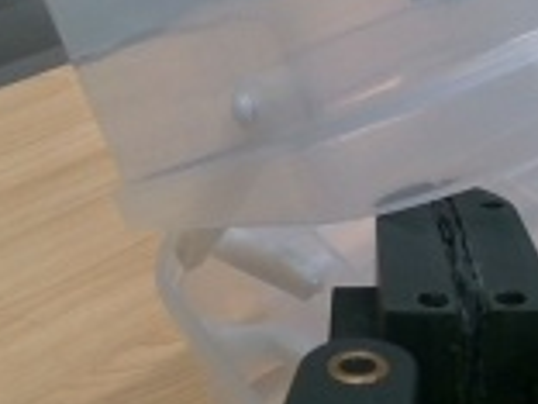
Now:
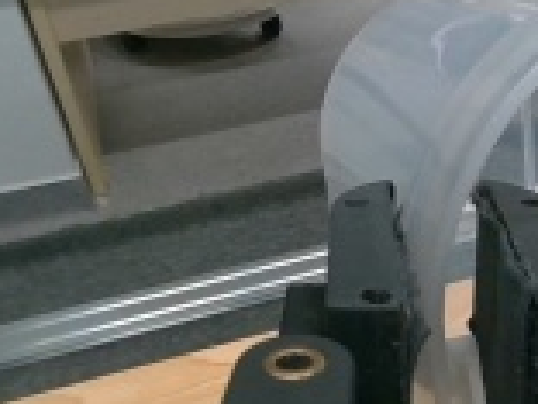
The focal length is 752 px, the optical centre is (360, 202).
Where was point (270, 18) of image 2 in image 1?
out of view
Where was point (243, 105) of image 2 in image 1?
out of view
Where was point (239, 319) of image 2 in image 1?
out of view
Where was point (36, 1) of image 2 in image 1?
out of view
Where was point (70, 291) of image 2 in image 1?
out of view
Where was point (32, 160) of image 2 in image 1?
out of view
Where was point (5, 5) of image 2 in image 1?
out of view
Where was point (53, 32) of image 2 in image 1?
out of view
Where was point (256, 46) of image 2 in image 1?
out of view
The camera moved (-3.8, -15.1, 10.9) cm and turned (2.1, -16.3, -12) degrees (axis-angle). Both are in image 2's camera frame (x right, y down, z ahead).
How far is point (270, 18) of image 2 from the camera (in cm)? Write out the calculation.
Match in image 1: out of view, so can't triangulate
Depth by eye ≈ 189.3 cm
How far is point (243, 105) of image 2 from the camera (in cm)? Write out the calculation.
Match in image 1: out of view, so can't triangulate
Depth by eye ≈ 167.5 cm
